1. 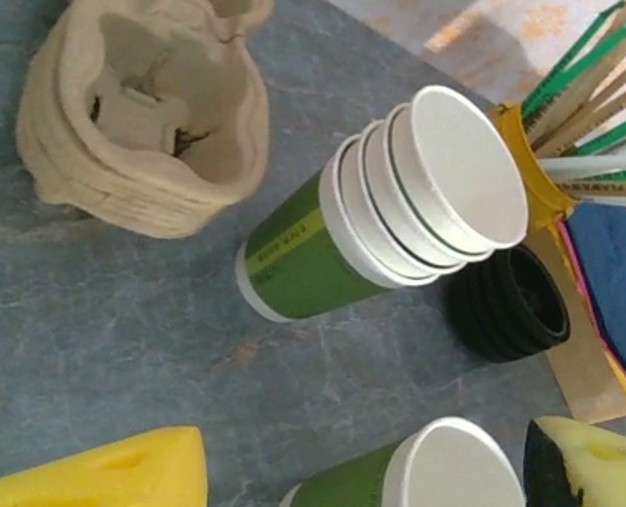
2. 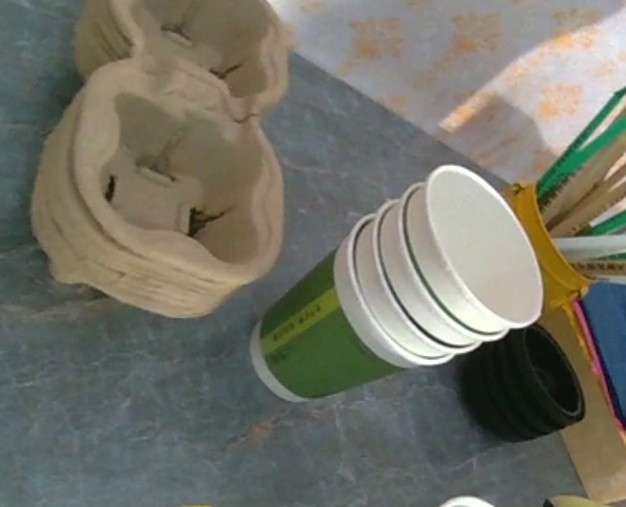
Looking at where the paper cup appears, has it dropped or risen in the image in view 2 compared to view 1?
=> dropped
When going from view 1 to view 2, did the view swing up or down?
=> up
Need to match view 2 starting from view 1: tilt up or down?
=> up
